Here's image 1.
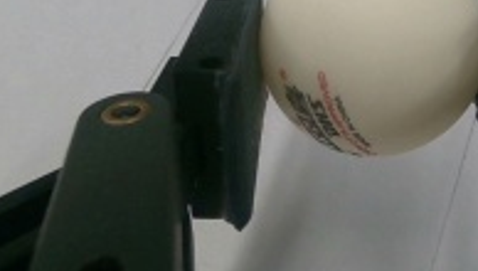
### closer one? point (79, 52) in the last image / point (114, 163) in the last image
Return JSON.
{"result": "point (114, 163) in the last image"}

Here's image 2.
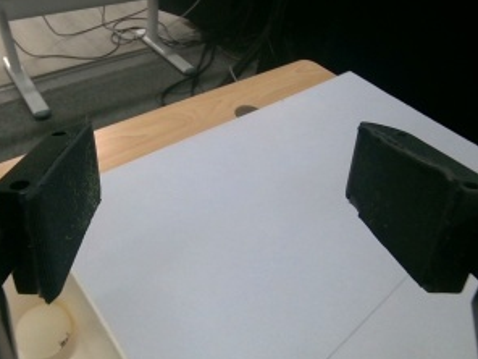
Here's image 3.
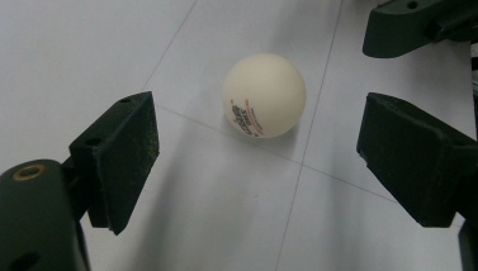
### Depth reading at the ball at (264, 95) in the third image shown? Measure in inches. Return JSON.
{"result_in": 4.5}

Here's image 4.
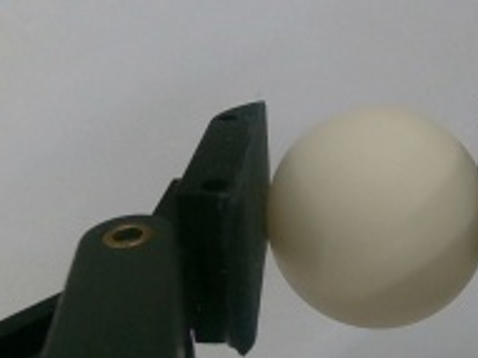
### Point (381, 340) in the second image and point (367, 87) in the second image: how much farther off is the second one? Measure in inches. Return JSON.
{"result_in": 13.3}

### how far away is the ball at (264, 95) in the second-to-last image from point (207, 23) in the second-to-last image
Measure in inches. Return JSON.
{"result_in": 3.3}

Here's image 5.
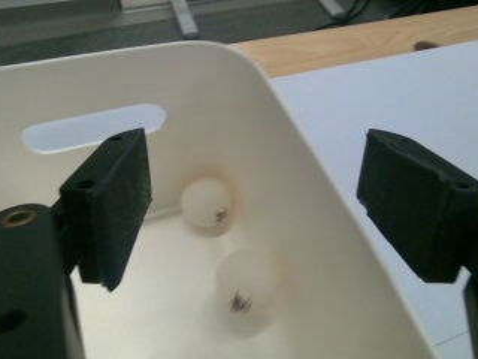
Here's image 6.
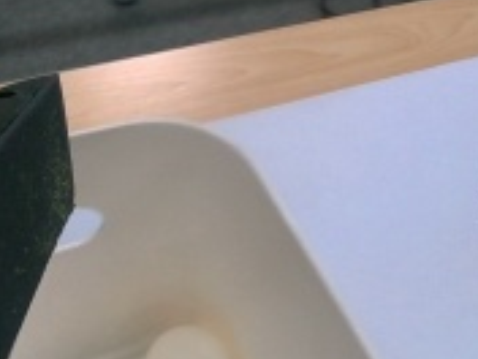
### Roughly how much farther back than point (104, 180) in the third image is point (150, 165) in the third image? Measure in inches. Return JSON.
{"result_in": 1.1}

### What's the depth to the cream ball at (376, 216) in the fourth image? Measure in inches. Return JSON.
{"result_in": 3.7}

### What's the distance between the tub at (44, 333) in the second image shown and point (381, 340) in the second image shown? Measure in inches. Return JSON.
{"result_in": 11.7}

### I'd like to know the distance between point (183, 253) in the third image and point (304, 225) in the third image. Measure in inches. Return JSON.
{"result_in": 2.3}

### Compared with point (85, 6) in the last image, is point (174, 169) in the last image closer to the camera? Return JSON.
{"result": true}

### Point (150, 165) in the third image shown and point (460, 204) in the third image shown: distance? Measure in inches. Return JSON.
{"result_in": 3.8}

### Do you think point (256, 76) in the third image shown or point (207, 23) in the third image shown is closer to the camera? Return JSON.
{"result": "point (256, 76) in the third image shown"}

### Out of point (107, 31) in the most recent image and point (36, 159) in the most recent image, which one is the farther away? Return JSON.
{"result": "point (107, 31) in the most recent image"}

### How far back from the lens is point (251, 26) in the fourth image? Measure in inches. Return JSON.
{"result_in": 10.6}

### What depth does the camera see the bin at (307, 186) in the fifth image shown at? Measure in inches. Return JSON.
{"result_in": 5.9}

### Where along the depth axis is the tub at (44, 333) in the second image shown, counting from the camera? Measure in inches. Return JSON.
{"result_in": 10.7}

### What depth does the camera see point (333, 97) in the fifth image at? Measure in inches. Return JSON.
{"result_in": 14.8}

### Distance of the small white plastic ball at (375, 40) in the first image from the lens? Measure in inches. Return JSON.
{"result_in": 2.7}

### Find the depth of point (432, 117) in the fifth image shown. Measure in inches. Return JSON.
{"result_in": 14.6}

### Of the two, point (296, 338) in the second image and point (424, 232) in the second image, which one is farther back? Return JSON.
{"result": "point (296, 338) in the second image"}

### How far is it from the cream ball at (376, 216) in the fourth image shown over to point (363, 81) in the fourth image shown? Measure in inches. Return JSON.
{"result_in": 6.5}

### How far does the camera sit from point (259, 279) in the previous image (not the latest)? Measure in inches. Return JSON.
{"result_in": 9.1}

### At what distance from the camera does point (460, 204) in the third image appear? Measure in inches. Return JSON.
{"result_in": 2.8}

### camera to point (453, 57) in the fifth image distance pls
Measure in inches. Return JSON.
{"result_in": 17.3}

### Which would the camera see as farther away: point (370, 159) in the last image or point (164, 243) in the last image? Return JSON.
{"result": "point (370, 159) in the last image"}

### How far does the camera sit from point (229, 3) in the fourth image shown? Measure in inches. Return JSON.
{"result_in": 11.0}

